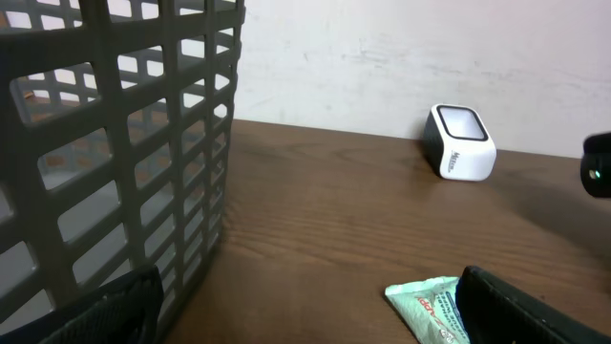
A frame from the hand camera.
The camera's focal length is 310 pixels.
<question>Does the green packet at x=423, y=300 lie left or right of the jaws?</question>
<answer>right</answer>
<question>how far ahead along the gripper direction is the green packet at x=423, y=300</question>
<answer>about 12.2 centimeters</answer>
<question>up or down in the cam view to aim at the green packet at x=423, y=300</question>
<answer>down</answer>
